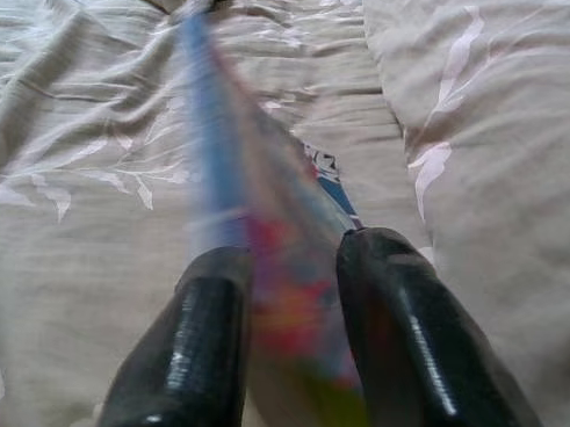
### Camera-to-pixel (345,62) range, in inches?
16.3 in

### Pixel (91,110) to pixel (345,62), how far, in inches?
8.6 in

### Say how far pixel (514,222) is from pixel (500,237). Report lengths in inches.
0.4 in

### How much distance separates the camera from pixel (514,222), in inches?
8.3 in

### Pick the nearer of pixel (302,20) and pixel (91,110).
pixel (91,110)

